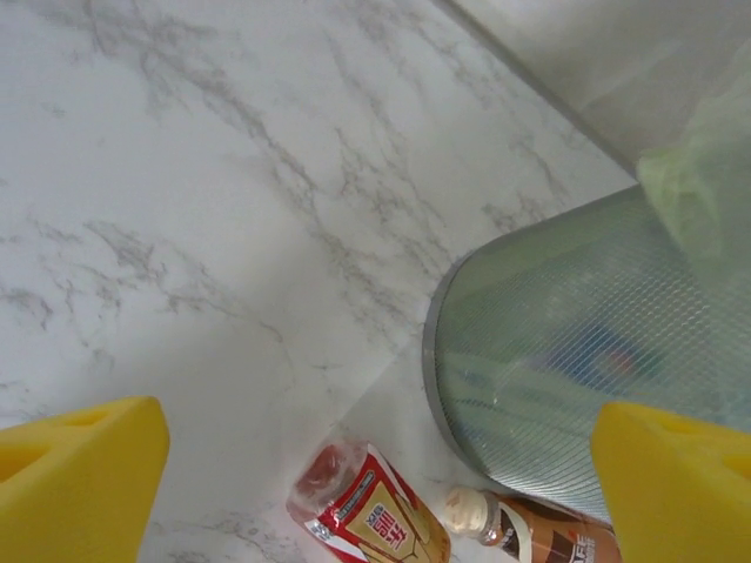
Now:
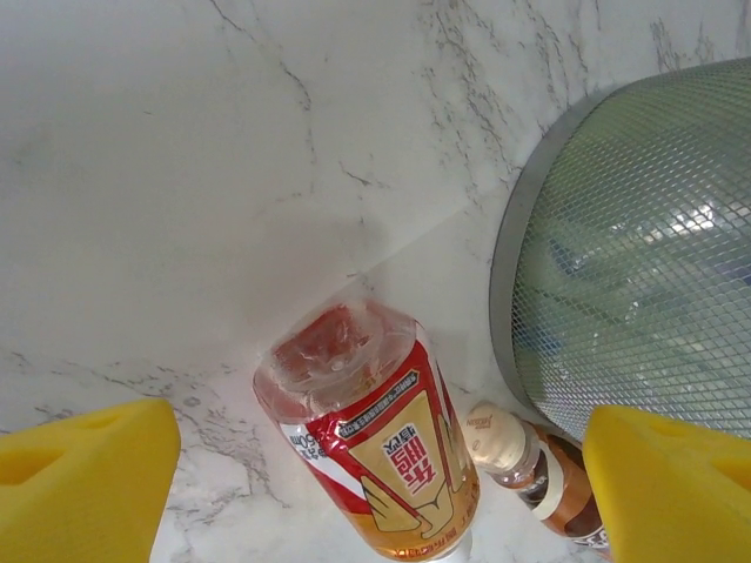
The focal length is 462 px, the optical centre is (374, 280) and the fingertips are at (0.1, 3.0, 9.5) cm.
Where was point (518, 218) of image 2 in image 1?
[430, 355]
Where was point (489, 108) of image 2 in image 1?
[388, 298]
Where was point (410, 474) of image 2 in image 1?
[389, 536]
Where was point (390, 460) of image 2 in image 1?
[373, 529]
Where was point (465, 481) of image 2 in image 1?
[432, 536]
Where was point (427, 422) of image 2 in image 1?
[389, 500]
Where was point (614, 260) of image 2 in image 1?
[488, 372]
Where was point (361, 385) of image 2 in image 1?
[343, 487]
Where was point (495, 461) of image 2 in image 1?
[468, 525]
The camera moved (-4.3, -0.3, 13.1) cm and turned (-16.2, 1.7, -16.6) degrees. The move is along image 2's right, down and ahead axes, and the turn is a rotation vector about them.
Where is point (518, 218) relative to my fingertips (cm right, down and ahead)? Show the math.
Same point in image 1: (430, 355)
Lens distortion: small
With the camera's turn undone = (430, 355) rotated by (16.2, -1.7, 16.6) degrees = (411, 236)
Parallax in x = 411 - 518 = -107 px
Pixels from centre = 411 - 374 = 37 px
Depth = (focal length · move right - pixels from centre · move ahead) / parallax = (462 · (-4.3) - 37 · 13.1) / (-107) = (-1986.6 - 484.7) / (-107) = -2471.3 / (-107) = 23.1 cm
Right of the camera = (x - centre x) · depth / focal length = (518 - 374) · 23.1 / 462 = 7.2 cm
Down from the camera = (y - centre y) · depth / focal length = (218 - 280) · 23.1 / 462 = -3.1 cm
From the fingertips = (right, down, depth) - fingertips = (7.2, -3.1, 23.1) - (0.1, 3.0, 9.5) = (7.1, -6.1, 13.6) cm
Would the fingertips close on that exact spot? no
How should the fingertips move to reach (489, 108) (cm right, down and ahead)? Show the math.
Same point in image 1: (388, 298)
Lens distortion: small
With the camera's turn undone = (388, 298) rotated by (16.2, -1.7, 16.6) degrees = (388, 168)
Parallax in x = 388 - 489 = -101 px
Pixels from centre = 388 - 374 = 14 px
Depth = (focal length · move right - pixels from centre · move ahead) / parallax = (462 · (-4.3) - 14 · 13.1) / (-101) = (-1986.6 - 183.4) / (-101) = -2170 / (-101) = 21.5 cm
Right of the camera = (x - centre x) · depth / focal length = (489 - 374) · 21.5 / 462 = 5.4 cm
Down from the camera = (y - centre y) · depth / focal length = (108 - 280) · 21.5 / 462 = -8.0 cm
From the fingertips = (right, down, depth) - fingertips = (5.4, -8.0, 21.5) - (0.1, 3.0, 9.5) = (5.3, -11.0, 12.0) cm
Would the fingertips close on that exact spot? no
